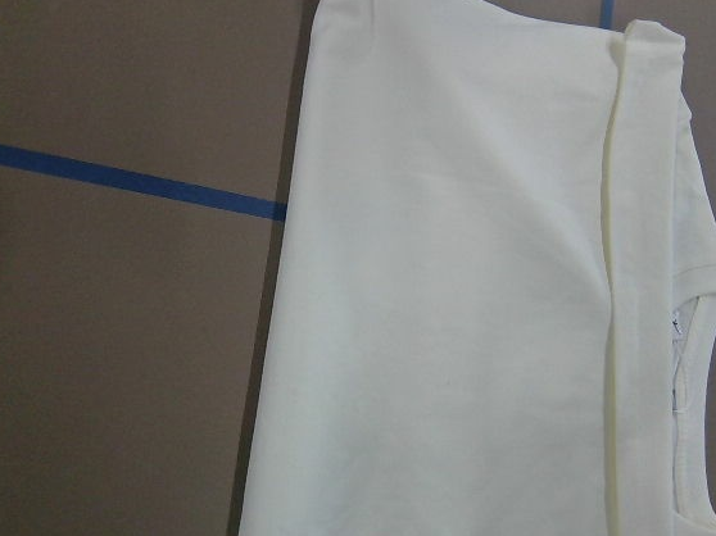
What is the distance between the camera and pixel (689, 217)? roughly 416 mm
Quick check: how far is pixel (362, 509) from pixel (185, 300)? roughly 148 mm
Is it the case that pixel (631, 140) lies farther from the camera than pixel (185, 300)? yes
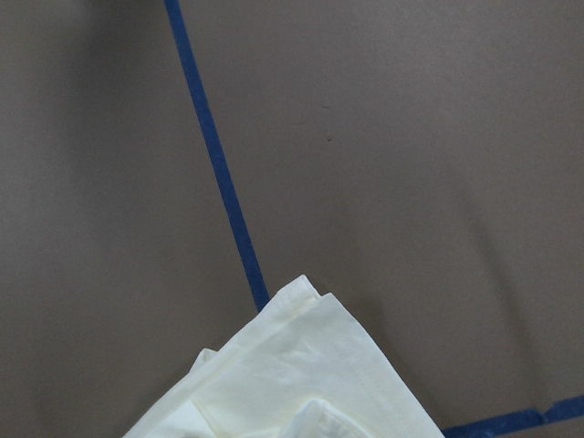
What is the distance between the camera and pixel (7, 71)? roughly 334 mm
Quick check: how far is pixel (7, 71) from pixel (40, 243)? roughly 143 mm
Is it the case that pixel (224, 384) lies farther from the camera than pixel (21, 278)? no
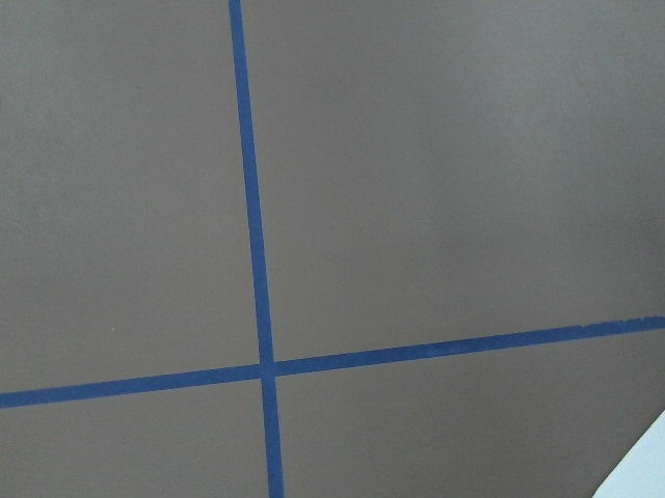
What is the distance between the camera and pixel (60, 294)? roughly 349 mm
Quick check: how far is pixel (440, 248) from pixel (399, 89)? roughly 136 mm
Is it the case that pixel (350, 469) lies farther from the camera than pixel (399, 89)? no
